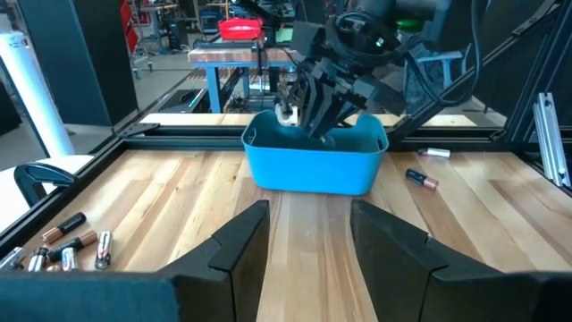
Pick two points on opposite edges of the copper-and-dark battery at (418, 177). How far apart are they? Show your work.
Physical span ≈ 4.9 cm
Edge pixels: (406, 171), (436, 186)
Apparent span = √((436 − 406)² + (186 − 171)²) = 34 px
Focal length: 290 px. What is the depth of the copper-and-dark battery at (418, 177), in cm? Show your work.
Distance = focal length × physical span ÷ apparent span = 290 × 4.9 ÷ 34 = 41.8 cm
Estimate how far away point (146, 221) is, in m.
0.383
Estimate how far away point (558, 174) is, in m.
0.441
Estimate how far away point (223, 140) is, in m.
0.547
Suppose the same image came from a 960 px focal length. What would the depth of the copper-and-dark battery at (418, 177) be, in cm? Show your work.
Distance = focal length × physical span ÷ apparent span = 960 × 4.9 ÷ 34 = 138.4 cm
